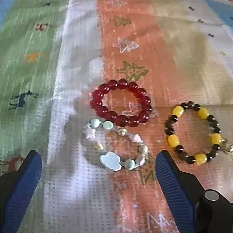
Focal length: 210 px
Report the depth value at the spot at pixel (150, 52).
That's 31.6 centimetres.
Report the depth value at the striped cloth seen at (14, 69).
That's 25.5 centimetres.
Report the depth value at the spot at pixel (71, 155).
That's 20.4 centimetres.
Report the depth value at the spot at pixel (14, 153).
That's 19.3 centimetres.
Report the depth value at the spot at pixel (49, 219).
That's 16.2 centimetres.
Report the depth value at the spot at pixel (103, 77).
That's 27.0 centimetres.
